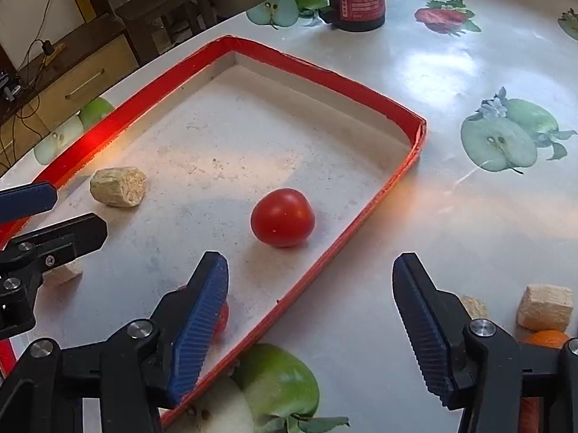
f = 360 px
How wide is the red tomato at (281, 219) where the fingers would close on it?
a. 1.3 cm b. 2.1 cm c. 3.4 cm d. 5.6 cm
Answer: c. 3.4 cm
